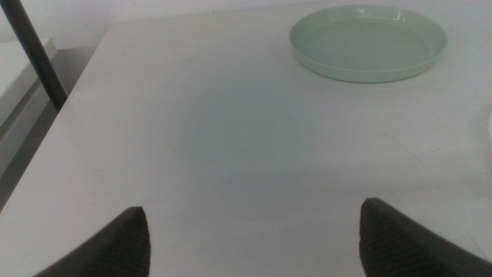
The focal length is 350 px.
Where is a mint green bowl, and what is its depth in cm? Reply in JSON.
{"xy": [363, 43], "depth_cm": 45.1}
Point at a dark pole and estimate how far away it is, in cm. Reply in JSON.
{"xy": [54, 85], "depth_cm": 41.1}
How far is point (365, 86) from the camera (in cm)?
37.8
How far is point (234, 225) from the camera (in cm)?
25.3
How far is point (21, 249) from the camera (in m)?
0.255
